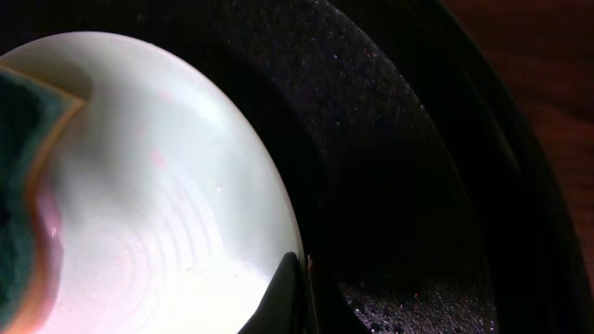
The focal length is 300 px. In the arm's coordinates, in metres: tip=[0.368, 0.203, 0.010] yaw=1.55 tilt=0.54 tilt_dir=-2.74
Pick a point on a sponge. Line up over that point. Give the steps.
Sponge: pixel (38, 108)
Where the gripper would land: (303, 264)
Offset right in the image ≈ -0.108 m
Offset up in the image ≈ 0.059 m
Image right, in the arm's axes = (cos(yaw), sin(yaw)) = (cos(1.55), sin(1.55)) = (0.021, 1.000)
Image up, in the arm's axes = (-sin(yaw), cos(yaw)) = (-1.000, 0.021)
Move = offset right * image right + offset up * image up = -0.108 * (0.021, 1.000) + 0.059 * (-1.000, 0.021) = (-0.061, -0.107) m
Target = tip + move = (0.368, 0.203) + (-0.061, -0.107) = (0.307, 0.096) m
Length of the move = sqrt((-0.061)^2 + (-0.107)^2) = 0.123 m
Lined up before moving (within 0.02 m)? 0.123 >= 0.02, so no
